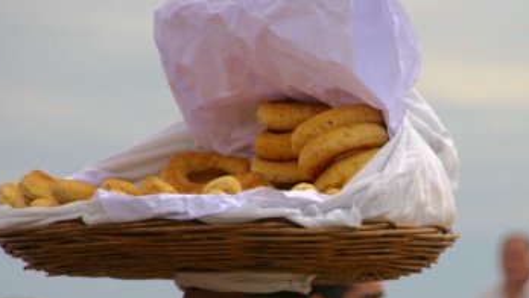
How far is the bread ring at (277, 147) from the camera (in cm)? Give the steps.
Opposite edges: (253, 151), (297, 153)
True size ≈ 10.7 cm
Size in the image = √((297 - 253)² + (153 - 151)²) = 44 px
Focal length ≈ 2870 px
Depth = focal length · true size / size in the image = 2870 · 10.7 / 44 = 697.9 cm
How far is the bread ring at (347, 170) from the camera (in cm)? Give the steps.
Opposite edges: (324, 193), (374, 147)
True size ≈ 15.3 cm
Size in the image = √((374 - 324)² + (193 - 147)²) = 68 px
Depth = focal length · true size / size in the image = 2870 · 15.3 / 68 = 645.8 cm
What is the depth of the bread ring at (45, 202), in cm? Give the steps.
Opposite edges: (29, 203), (58, 204)
True size ≈ 6.6 cm
Size in the image = √((58 - 29)² + (204 - 203)²) = 29 px
Depth = focal length · true size / size in the image = 2870 · 6.6 / 29 = 653.2 cm
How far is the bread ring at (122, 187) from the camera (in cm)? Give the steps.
Opposite edges: (101, 184), (140, 191)
True size ≈ 8.8 cm
Size in the image = √((140 - 101)² + (191 - 184)²) = 40 px
Depth = focal length · true size / size in the image = 2870 · 8.8 / 40 = 631.4 cm
